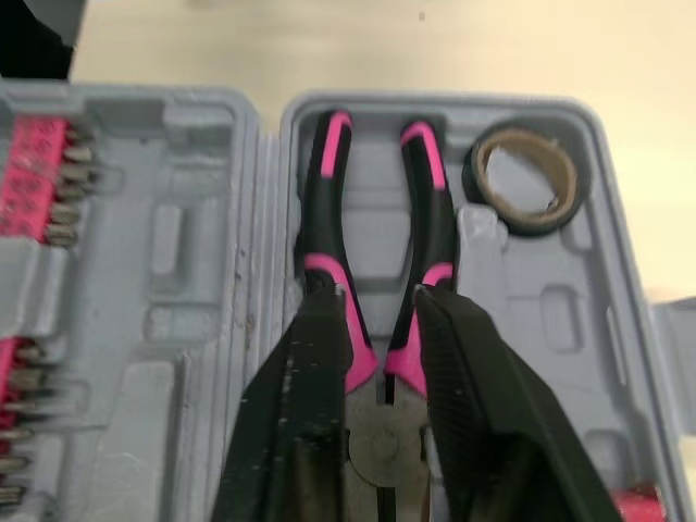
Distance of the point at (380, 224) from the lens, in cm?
That's 15.7 centimetres.
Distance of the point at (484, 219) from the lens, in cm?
That's 14.6 centimetres.
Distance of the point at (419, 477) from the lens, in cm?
That's 12.2 centimetres.
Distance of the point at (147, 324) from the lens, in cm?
That's 14.1 centimetres.
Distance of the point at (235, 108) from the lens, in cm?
That's 15.0 centimetres.
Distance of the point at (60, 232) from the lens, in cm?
That's 14.1 centimetres.
